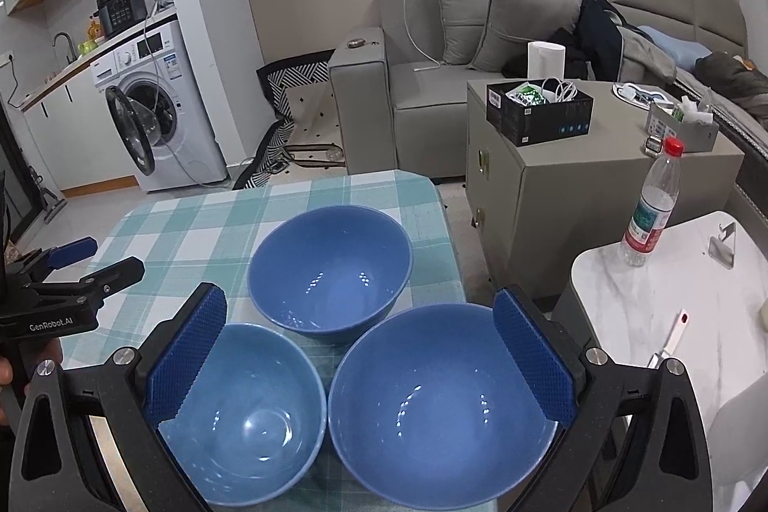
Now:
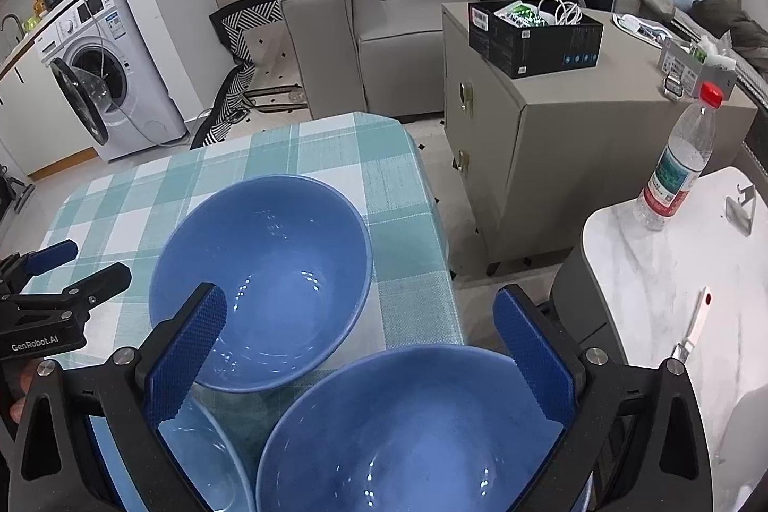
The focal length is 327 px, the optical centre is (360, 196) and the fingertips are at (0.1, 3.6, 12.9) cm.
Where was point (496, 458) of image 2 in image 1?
[496, 406]
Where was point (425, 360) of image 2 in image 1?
[440, 317]
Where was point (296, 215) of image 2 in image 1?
[358, 234]
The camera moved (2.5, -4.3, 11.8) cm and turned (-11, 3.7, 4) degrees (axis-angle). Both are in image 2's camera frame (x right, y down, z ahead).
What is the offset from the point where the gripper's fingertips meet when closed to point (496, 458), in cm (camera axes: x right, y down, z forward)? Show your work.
Same point in image 1: (496, 406)
Lens distortion: too large to triangulate
Depth by eye ≈ 13.7 cm
Right of the camera ≈ 8.3 cm
Down from the camera ≈ 16.0 cm
From the fingertips = (right, down, depth) - fingertips = (8.3, 16.0, 13.7) - (0.1, 3.6, 12.9) = (8.2, 12.4, 0.8) cm
Between the fingers? no
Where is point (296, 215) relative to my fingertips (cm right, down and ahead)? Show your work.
Same point in image 1: (358, 234)
Lens distortion: small
Corrected for the turn = (358, 234) rotated by (11, -3.7, -4) degrees = (337, 172)
Parallax in y = 172 - 215 = -43 px
Pixels from centre = 172 - 196 = -24 px
Depth = (focal length · move down - pixels from centre · move ahead) / parallax = (327 · (-4.3) - (-24) · 11.8) / (-43) = (-1406.1 - (-283.2)) / (-43) = -1122.9 / (-43) = 26.1 cm
Right of the camera = (x - centre x) · depth / focal length = (296 - 360) · 26.1 / 327 = -5.1 cm
Down from the camera = (y - centre y) · depth / focal length = (215 - 196) · 26.1 / 327 = 1.5 cm
From the fingertips = (right, down, depth) - fingertips = (-5.1, 1.5, 26.1) - (0.1, 3.6, 12.9) = (-5.2, -2.1, 13.2) cm
Between the fingers? no
